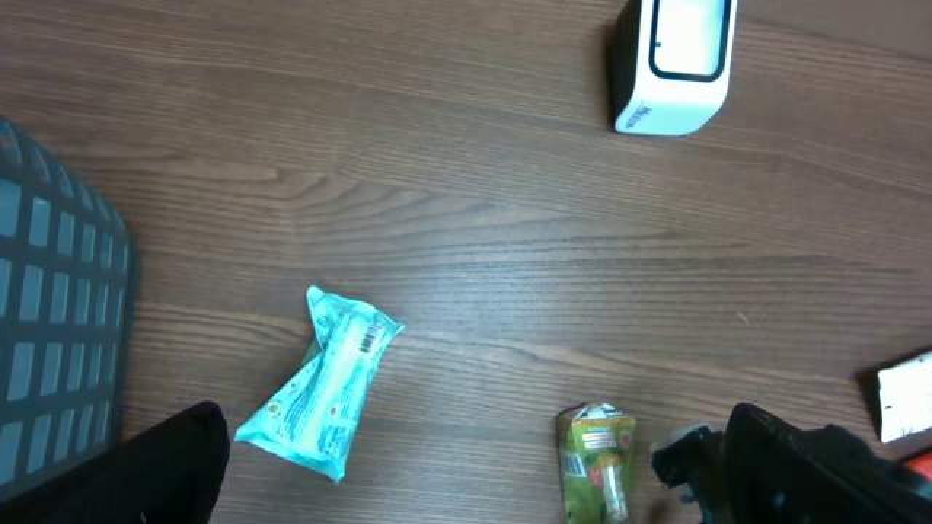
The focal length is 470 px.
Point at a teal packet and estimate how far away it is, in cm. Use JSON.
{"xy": [302, 427], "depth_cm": 33.5}
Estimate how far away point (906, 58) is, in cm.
54.1
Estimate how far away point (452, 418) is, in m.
0.386
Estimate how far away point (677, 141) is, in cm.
47.0
